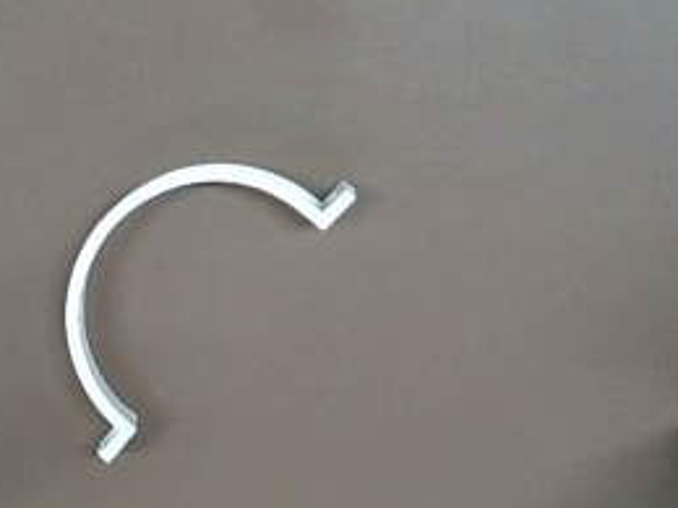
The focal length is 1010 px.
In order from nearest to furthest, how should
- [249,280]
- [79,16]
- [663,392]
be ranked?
1. [79,16]
2. [249,280]
3. [663,392]

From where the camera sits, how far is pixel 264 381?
1.863 feet

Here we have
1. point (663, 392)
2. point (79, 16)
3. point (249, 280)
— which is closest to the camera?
point (79, 16)

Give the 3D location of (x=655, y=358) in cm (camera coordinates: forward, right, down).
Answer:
(59.5, 17.8, 5.8)

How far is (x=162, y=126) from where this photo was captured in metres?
0.537

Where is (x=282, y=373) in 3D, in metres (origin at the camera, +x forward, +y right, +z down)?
(0.568, -0.032, 0.066)

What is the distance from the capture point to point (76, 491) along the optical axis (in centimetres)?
56.4

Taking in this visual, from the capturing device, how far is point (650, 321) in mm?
591

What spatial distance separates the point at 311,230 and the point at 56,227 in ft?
0.457

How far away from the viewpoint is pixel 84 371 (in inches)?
20.89

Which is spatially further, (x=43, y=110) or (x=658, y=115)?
(x=658, y=115)

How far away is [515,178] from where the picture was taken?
568mm

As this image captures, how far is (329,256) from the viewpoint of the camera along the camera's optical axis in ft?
1.841

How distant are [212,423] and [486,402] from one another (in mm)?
155

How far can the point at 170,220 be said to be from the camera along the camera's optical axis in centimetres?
54.6

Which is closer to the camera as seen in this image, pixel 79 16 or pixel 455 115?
pixel 79 16

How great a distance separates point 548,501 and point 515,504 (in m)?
0.020

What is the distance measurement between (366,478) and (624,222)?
204mm

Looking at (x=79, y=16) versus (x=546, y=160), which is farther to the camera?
(x=546, y=160)

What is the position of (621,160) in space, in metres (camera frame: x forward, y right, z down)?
(0.574, 0.155, -0.053)

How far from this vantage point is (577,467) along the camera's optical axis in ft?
1.970

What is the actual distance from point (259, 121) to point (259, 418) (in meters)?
0.166

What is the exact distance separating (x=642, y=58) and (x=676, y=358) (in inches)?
6.72
